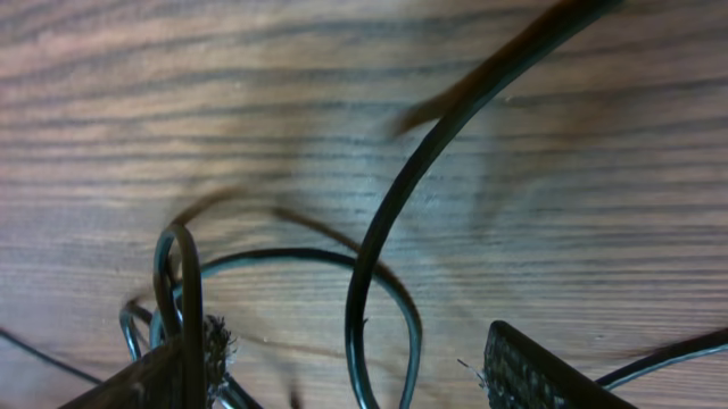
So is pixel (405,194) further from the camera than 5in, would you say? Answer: no
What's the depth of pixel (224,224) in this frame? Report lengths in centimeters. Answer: ~12.5cm
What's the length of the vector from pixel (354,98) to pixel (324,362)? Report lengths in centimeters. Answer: ~14.2cm
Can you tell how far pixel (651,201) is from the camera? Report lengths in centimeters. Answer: ~8.9cm
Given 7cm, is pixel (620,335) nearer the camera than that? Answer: no
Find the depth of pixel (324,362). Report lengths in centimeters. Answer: ~18.2cm
